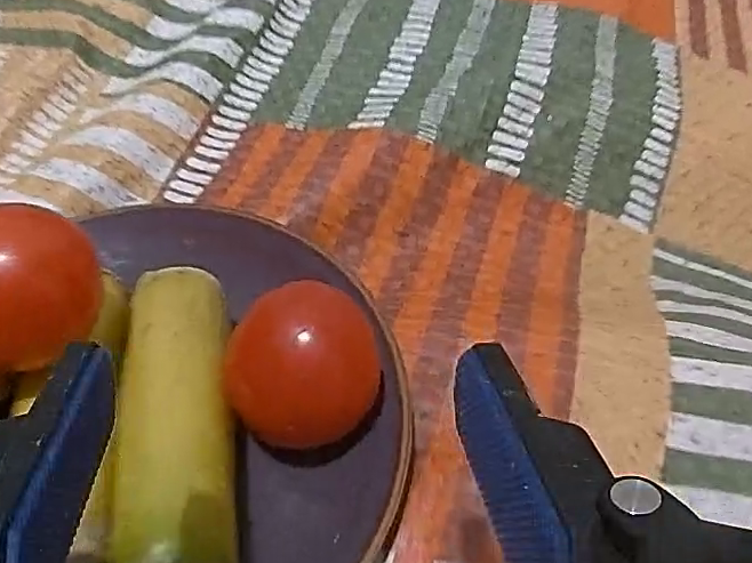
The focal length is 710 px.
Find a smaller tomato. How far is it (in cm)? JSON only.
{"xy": [303, 366], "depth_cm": 19.1}
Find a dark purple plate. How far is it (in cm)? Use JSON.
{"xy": [368, 527], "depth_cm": 17.6}
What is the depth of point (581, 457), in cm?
8.3
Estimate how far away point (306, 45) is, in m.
0.369
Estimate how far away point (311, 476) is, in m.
0.195
